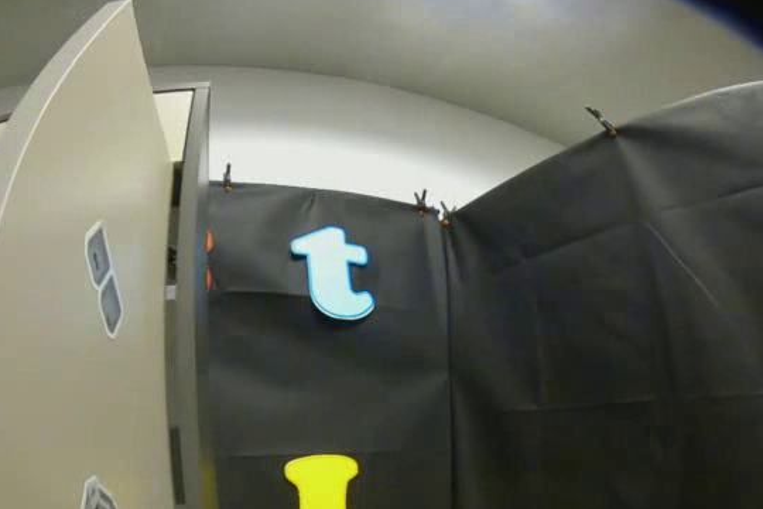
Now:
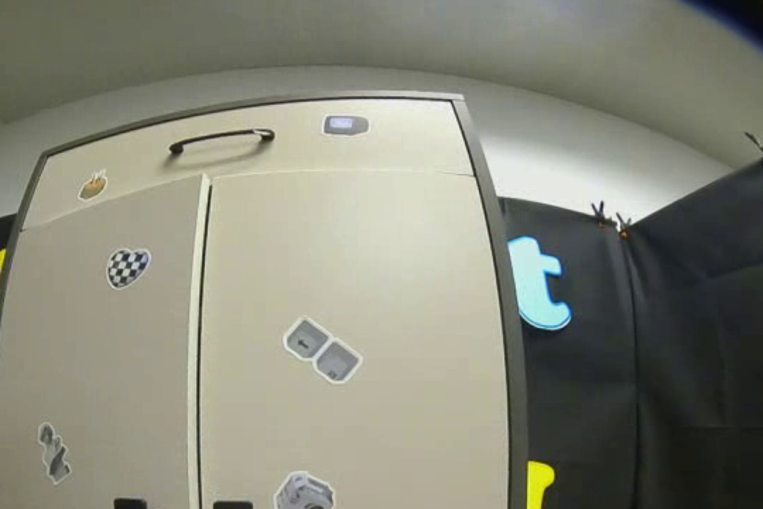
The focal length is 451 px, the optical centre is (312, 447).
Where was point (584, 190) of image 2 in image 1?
[412, 180]
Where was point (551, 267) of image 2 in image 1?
[357, 257]
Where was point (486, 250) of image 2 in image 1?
[166, 240]
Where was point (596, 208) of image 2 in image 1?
[419, 197]
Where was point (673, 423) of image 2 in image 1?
[488, 408]
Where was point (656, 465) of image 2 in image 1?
[472, 452]
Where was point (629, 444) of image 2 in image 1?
[442, 432]
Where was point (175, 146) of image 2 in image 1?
out of view
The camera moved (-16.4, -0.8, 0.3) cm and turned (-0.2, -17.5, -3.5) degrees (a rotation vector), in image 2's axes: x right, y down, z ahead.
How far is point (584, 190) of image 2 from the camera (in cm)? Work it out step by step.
In image 1: (412, 180)
Lens distortion: too large to triangulate
Depth ≈ 103.7 cm
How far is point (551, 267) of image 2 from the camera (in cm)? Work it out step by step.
In image 1: (357, 257)
Lens distortion: too large to triangulate
Depth ≈ 98.7 cm
